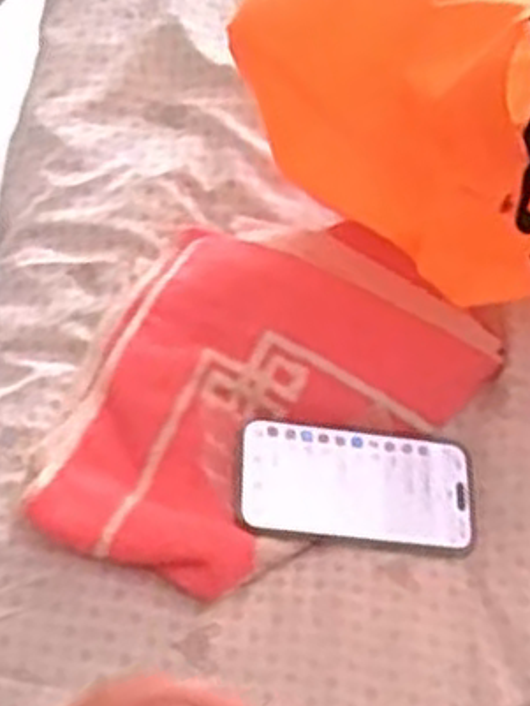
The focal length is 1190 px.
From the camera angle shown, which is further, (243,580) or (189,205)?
(189,205)

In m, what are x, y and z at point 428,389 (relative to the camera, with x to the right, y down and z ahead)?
(0.114, 0.025, 0.843)

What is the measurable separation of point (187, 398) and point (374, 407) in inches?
5.15

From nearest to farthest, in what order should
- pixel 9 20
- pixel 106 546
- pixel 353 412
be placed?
1. pixel 106 546
2. pixel 353 412
3. pixel 9 20

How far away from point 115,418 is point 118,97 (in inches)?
11.77

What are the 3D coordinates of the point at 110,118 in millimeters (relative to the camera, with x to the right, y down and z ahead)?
(-126, -189, 949)

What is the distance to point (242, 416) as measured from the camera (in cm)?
81.1

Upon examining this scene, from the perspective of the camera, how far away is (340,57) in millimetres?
748

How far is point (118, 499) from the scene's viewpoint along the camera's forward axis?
0.765m

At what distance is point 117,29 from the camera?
98.1 cm

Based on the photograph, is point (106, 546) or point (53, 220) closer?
point (106, 546)

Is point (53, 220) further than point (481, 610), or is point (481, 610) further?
point (53, 220)

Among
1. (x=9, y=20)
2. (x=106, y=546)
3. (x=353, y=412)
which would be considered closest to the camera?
(x=106, y=546)

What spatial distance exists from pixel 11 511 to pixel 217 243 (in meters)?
0.237

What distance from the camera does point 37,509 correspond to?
2.483ft

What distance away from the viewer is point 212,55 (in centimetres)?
98.5

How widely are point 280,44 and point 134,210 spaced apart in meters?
0.196

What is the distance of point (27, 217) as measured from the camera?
2.992 ft

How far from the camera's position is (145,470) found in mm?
778

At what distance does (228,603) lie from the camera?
76.3 centimetres

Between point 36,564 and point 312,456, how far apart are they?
19.2cm

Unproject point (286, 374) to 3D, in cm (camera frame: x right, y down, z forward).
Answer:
(1.4, 1.4, 81.9)

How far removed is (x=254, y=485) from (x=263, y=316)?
0.118 meters
